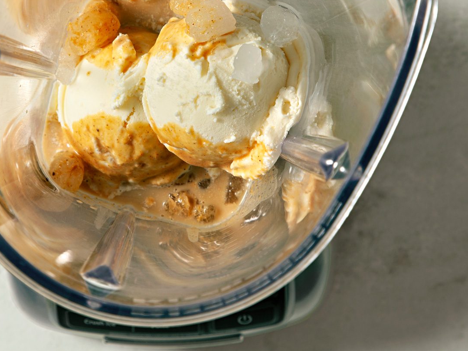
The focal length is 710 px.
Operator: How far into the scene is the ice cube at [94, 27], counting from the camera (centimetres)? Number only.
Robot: 32.0
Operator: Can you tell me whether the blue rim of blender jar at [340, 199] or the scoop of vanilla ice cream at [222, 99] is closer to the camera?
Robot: blue rim of blender jar
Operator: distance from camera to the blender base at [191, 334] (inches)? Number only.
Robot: 14.6
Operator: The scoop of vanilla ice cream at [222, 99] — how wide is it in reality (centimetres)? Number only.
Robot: 6.5
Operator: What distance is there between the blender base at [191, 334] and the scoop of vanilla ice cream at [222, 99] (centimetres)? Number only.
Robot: 14.7
